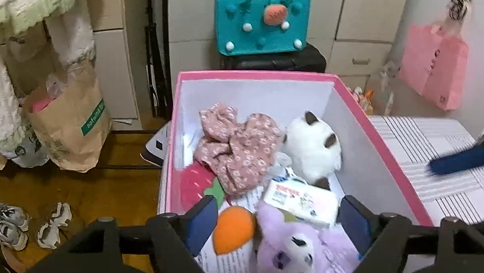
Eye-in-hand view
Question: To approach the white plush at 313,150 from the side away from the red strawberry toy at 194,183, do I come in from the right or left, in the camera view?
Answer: Right

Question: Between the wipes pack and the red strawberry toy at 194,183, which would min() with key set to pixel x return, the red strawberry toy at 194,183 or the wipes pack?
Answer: The red strawberry toy

